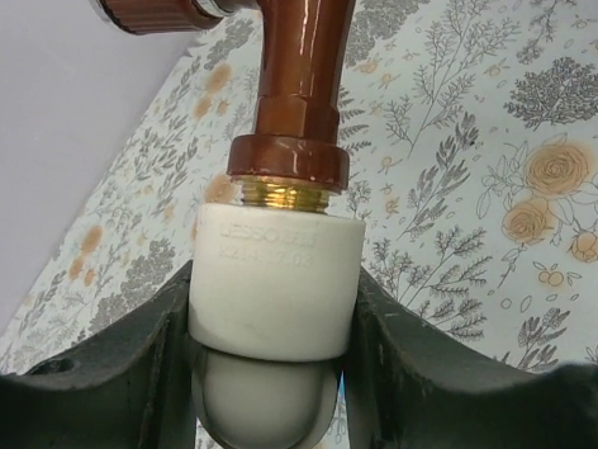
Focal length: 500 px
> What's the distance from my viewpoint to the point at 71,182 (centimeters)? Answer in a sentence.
In this image, the depth of the point at 71,182 is roughly 65.6 centimeters.
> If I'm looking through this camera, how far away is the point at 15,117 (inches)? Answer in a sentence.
From where the picture was taken, the point at 15,117 is about 23.0 inches away.
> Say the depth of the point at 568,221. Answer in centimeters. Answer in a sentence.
The point at 568,221 lies at roughly 31.3 centimeters from the camera.
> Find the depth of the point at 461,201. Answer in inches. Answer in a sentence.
The point at 461,201 sits 14.1 inches from the camera.
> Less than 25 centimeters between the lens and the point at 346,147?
no
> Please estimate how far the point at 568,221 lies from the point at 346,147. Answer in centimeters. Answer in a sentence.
Between the point at 568,221 and the point at 346,147, the distance is 19.2 centimeters.
